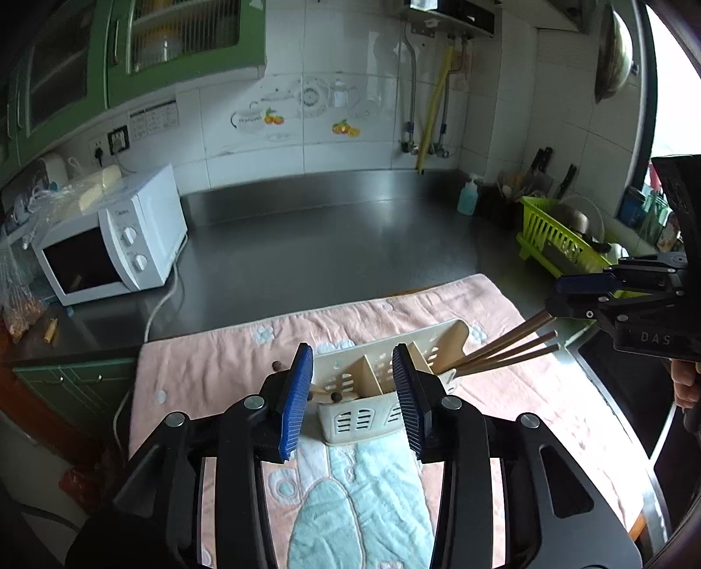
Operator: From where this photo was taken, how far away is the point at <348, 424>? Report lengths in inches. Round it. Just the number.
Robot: 11
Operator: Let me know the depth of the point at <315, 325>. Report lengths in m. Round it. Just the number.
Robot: 0.49
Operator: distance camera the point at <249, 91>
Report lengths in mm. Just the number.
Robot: 632
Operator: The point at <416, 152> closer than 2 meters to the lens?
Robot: yes
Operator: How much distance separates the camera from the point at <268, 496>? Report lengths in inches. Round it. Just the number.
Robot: 10
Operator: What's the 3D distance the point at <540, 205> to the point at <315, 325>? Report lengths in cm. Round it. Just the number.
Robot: 80
